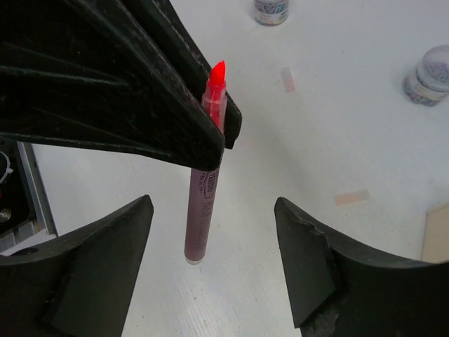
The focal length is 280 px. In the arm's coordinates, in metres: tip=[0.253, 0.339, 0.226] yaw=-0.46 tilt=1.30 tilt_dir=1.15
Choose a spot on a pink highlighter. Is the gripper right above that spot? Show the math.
Pink highlighter: at (203, 180)
Spot straight below the gripper: (213, 203)
Offset right in the picture ≈ 0.004 m
Offset up in the picture ≈ -0.006 m (measured in the arm's xy plane; from this camera angle, the point appears above the landing spot)
Picture right, in the arm's axes = (cos(yaw), sin(yaw)) = (cos(-0.46), sin(-0.46)) = (0.896, -0.444)
Picture up, in the arm's axes = (-sin(yaw), cos(yaw)) = (0.444, 0.896)
Move = offset right · picture right + offset up · picture up = 0.004 · (0.896, -0.444) + (-0.006) · (0.444, 0.896) = (0.001, -0.007) m
New position = tip + move = (0.253, 0.339) + (0.001, -0.007) = (0.254, 0.332) m
Length of the move = √(0.001² + (-0.007)²) = 0.007 m
Lined up (within 0.02 m)? 0.007 < 0.02, so yes
